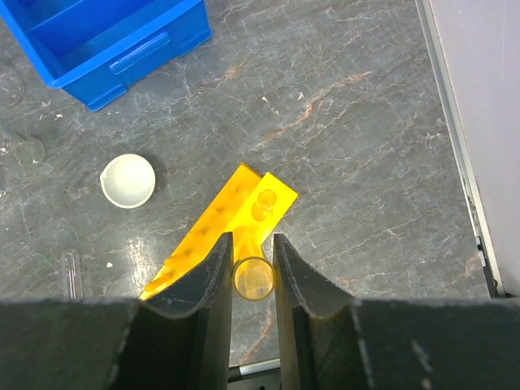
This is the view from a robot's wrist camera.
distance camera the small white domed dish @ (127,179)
0.388m.
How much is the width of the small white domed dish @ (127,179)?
0.065m.
